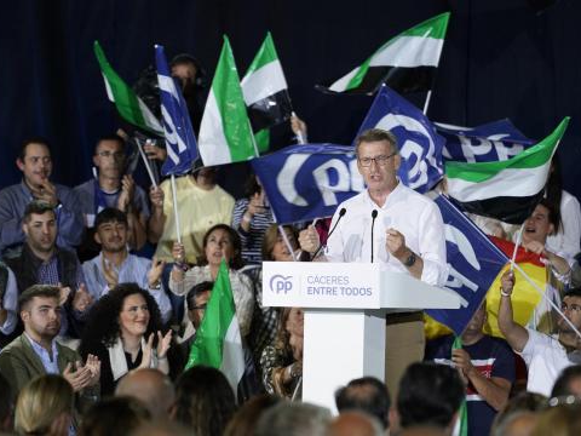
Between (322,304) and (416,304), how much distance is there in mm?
470

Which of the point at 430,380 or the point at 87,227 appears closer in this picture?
the point at 430,380

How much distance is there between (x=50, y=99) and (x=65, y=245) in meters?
2.70

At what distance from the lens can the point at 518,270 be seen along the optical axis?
15.0 m

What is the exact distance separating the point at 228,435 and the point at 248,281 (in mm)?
7917

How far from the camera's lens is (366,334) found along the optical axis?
10.6 meters

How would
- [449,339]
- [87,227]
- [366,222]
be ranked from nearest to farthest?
1. [366,222]
2. [449,339]
3. [87,227]

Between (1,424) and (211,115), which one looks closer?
(1,424)

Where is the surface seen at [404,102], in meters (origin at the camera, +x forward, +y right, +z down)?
(15.62, 0.68, -0.69)

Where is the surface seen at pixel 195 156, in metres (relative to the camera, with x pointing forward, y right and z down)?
(16.67, -0.61, -0.39)

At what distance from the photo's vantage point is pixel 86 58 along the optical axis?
20.0 metres

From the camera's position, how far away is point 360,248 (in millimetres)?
12383

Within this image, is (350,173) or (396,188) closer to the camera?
(396,188)

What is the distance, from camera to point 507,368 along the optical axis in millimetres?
14225

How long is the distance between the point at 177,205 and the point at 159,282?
135 centimetres

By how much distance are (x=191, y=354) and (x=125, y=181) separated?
3.32 metres

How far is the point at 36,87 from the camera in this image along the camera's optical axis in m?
19.6

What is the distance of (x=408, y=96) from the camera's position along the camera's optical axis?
1992cm

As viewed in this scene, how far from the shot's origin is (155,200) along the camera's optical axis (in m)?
17.6

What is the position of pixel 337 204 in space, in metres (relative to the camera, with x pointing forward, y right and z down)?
(15.46, 0.28, -0.08)

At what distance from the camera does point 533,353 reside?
14.0m

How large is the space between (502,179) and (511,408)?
5653 mm

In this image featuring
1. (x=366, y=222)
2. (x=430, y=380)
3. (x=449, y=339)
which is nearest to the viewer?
(x=430, y=380)
